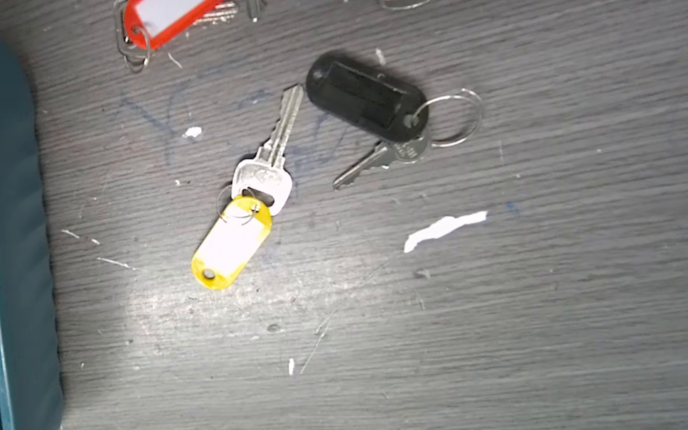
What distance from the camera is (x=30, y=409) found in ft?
0.593

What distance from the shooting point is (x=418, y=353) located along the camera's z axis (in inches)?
9.36

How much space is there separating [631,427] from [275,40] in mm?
215

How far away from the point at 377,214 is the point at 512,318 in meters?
0.070

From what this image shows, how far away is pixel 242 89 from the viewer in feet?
0.651

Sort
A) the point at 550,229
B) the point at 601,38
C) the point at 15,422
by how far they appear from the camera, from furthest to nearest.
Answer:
the point at 550,229
the point at 601,38
the point at 15,422

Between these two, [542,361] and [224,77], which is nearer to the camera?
[224,77]

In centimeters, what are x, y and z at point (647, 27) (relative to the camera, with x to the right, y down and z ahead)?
(10.0, -6.1, 20.2)

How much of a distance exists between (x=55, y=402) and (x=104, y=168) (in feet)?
0.387

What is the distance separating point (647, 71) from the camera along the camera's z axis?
20.7cm

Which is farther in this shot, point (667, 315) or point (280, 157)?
point (667, 315)

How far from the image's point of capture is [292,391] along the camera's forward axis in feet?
0.795

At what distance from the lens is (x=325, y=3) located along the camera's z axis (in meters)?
0.191

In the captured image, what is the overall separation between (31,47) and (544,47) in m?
0.210

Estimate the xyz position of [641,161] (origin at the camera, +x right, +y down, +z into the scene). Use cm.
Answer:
(10.4, -1.9, 21.6)

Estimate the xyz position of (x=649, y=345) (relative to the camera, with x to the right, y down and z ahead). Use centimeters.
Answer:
(11.6, 4.8, 23.9)

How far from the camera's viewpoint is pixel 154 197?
0.689 feet

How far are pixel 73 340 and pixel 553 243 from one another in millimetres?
229

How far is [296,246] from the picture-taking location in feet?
0.722

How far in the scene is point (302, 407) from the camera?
24.5 centimetres

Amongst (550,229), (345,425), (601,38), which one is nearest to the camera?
(601,38)

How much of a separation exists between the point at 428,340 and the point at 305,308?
0.055m

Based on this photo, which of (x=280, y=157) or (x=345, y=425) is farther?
(x=345, y=425)
